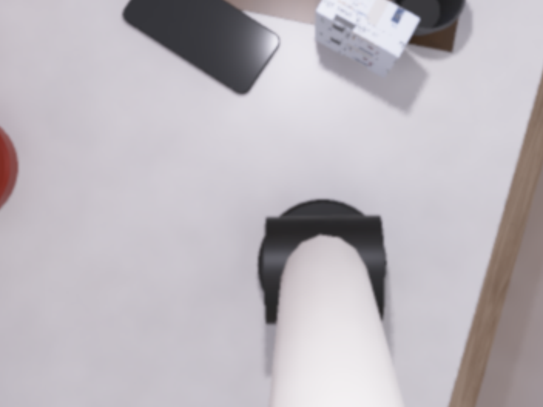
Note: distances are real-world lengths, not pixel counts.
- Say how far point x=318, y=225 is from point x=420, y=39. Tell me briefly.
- Point x=318, y=225 and point x=420, y=39 are 9.9 in apart.
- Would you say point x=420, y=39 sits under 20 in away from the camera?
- Nope.
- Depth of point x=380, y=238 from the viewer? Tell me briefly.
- Point x=380, y=238 lies at roughly 34.3 in from the camera.
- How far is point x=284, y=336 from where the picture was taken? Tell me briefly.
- The distance from the camera to point x=284, y=336 is 24.9 in.
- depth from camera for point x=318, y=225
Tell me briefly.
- Point x=318, y=225 sits 34.9 in from the camera.
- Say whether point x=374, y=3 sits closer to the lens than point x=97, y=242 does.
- Yep.
